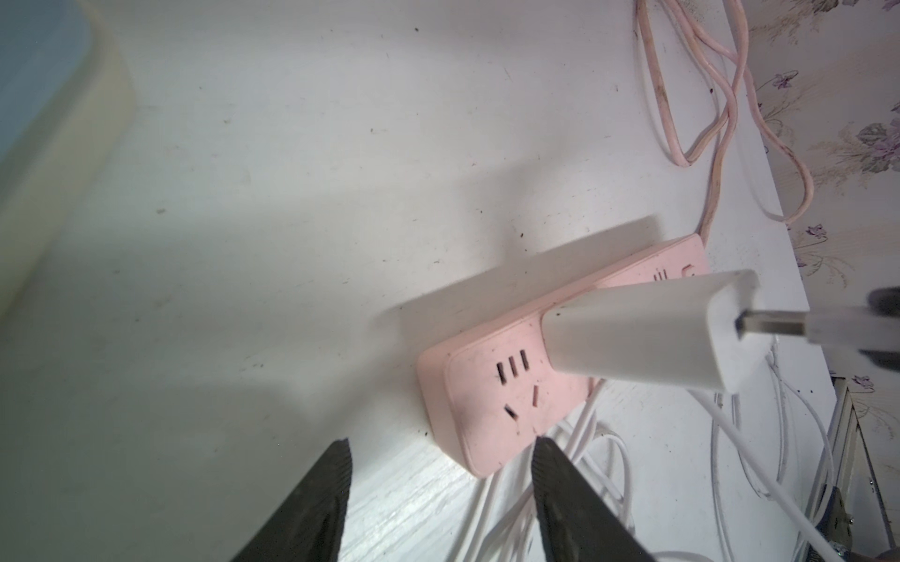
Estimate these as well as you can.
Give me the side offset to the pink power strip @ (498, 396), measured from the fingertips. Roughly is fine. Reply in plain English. Measured sideways from the fingers, the position of the pink power strip @ (498, 396) is 20 millimeters right.
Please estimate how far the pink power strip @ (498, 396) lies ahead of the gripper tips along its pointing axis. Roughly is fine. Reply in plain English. In the pointing direction, the distance still to close between the jaws and the pink power strip @ (498, 396) is 24 millimeters.
